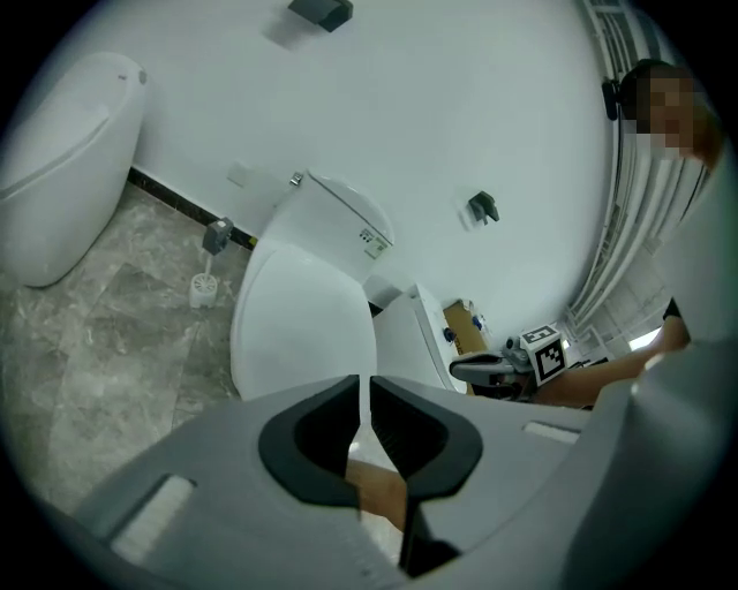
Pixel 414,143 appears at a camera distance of 0.60 m.
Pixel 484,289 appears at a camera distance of 1.48 m.
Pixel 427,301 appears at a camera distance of 1.06 m.
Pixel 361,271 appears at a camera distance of 0.65 m.
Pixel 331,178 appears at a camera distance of 0.42 m.
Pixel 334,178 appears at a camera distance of 0.43 m.
